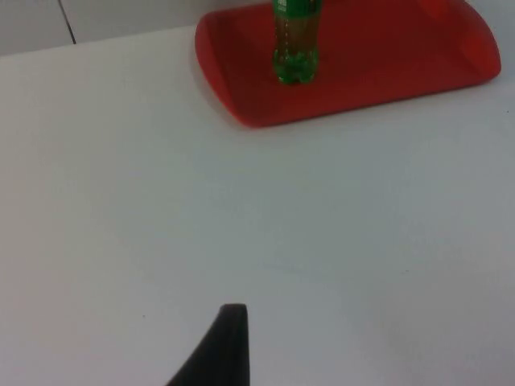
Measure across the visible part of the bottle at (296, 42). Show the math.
Real size ≈ 4.9 cm
Opposite edges: (276, 42), (316, 42)
Size in the image = 316 − 276 = 40 px
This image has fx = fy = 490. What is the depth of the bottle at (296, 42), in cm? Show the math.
Distance from the camera = focal length × real size ÷ size in the image = 490 × 4.9 ÷ 40 = 60.0 cm
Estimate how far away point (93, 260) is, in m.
0.471
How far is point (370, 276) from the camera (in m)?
0.453
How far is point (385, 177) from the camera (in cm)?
53.2
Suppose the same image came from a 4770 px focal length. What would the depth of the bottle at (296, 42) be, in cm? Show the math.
Distance from the camera = focal length × real size ÷ size in the image = 4770 × 4.9 ÷ 40 = 584.3 cm
